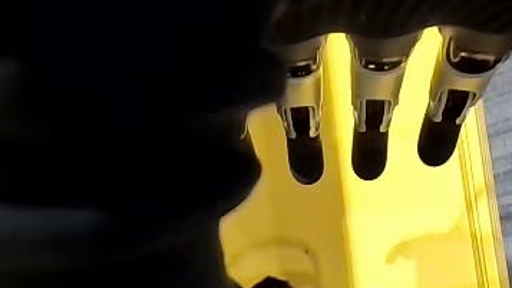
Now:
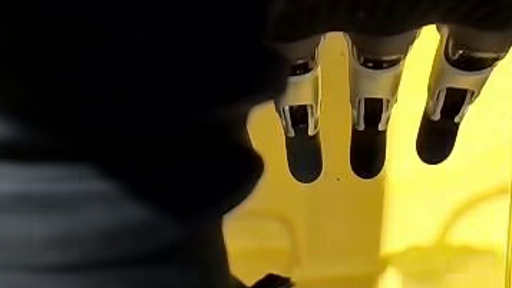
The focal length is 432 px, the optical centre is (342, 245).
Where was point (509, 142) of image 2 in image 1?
[460, 192]
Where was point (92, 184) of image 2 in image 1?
on the gripper
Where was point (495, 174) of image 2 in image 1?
[452, 226]
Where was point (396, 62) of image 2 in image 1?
on the gripper
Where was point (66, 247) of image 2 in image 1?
on the gripper
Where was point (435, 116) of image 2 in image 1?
on the gripper
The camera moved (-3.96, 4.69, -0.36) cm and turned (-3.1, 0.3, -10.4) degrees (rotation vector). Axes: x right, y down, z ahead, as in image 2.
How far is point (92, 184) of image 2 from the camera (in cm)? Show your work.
Same point in image 1: it moves with the camera, so can't triangulate
Estimated depth ≈ 4.7 cm
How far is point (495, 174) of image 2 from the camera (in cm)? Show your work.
Same point in image 1: (452, 226)
Lens distortion: small
Without the rotation = (452, 226) rotated by (3.1, -0.3, 10.4) degrees = (454, 223)
Shift in y = 223 − 174 = 49 px
Pixels from centre = 223 − 245 = -22 px
Depth = (focal length × move down − pixels from centre × move ahead) / shift = (432 × 4.69 − (-22) × (-0.36)) / 49 = (2026.08 − 7.92) / 49 = 2018.16 / 49 = 41.2 cm
